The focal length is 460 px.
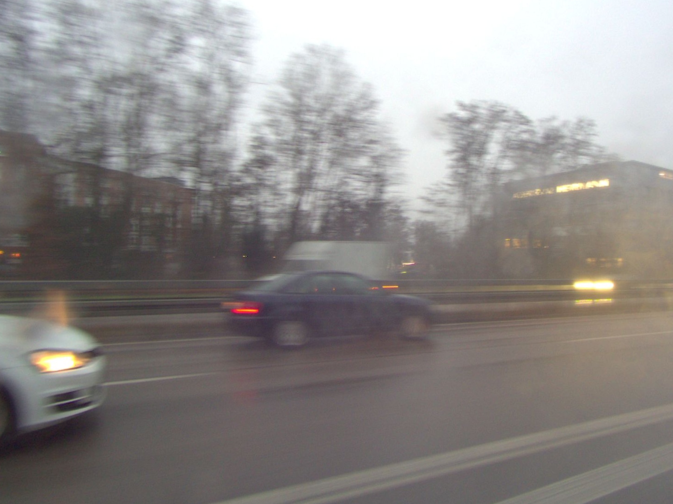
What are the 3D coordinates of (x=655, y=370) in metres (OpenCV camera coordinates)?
(4.37, 1.57, 6.06)

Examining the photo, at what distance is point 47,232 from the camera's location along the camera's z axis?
25151mm

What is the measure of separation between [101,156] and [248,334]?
2878cm

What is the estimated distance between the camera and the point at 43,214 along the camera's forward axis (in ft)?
82.1

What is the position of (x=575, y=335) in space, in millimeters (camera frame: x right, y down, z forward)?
(5060, 1700, 9424)

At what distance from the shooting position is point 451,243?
38097 mm

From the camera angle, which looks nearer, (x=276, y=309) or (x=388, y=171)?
(x=276, y=309)

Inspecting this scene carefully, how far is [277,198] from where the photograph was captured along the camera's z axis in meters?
36.3

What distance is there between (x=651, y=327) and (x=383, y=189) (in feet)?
112

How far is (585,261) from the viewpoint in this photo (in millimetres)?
44649

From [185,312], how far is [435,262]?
34.8 meters

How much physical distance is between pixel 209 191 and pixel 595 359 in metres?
36.8

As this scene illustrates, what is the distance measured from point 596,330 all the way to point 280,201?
1137 inches

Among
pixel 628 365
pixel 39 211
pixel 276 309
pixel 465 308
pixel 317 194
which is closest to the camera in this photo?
pixel 628 365

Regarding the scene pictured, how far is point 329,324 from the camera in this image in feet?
27.6

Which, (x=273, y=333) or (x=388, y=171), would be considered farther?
(x=388, y=171)

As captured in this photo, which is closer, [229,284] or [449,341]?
[229,284]

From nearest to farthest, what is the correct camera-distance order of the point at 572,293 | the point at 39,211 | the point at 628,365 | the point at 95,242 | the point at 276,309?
the point at 628,365 < the point at 276,309 < the point at 572,293 < the point at 39,211 < the point at 95,242

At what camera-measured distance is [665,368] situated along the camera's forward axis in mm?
6446

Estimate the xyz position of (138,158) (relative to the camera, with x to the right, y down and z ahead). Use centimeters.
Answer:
(-1425, -648, 3349)

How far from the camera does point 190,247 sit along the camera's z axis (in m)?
37.7

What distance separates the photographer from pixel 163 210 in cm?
3395

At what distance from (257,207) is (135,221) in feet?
53.7
